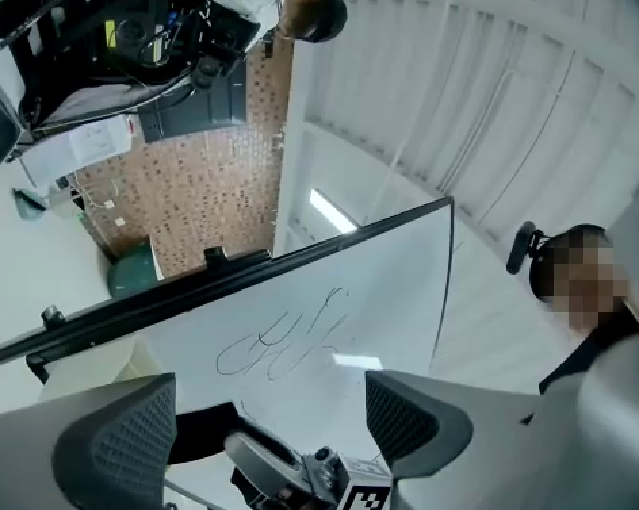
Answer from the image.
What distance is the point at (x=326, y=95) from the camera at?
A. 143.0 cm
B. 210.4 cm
B
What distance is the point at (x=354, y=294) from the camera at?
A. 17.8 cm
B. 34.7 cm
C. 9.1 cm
B
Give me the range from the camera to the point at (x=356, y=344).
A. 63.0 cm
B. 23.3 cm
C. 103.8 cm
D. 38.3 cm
D
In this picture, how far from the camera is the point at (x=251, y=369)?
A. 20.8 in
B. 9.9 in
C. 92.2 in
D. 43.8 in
B
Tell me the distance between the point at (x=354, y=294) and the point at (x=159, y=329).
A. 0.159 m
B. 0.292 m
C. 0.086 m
B
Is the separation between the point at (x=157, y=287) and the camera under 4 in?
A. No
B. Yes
A
